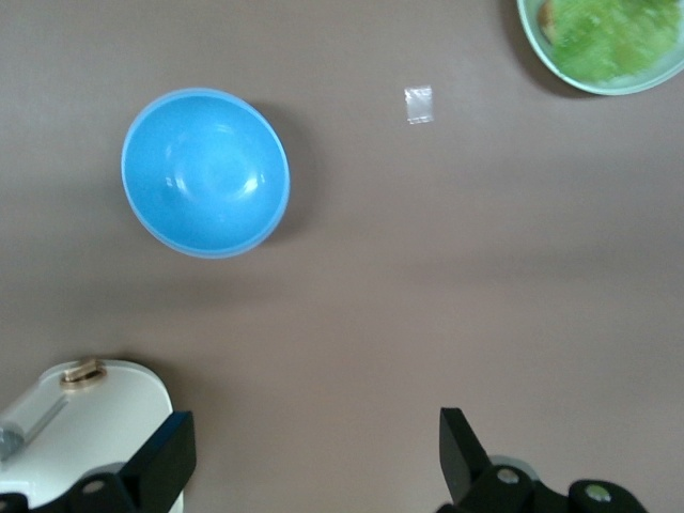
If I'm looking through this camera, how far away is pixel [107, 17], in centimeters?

34.8

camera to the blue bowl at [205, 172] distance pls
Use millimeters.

379

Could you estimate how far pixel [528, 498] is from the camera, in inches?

3.8

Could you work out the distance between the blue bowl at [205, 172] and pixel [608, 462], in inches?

23.5

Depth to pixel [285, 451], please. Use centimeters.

48.9

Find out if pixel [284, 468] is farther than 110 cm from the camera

Nope

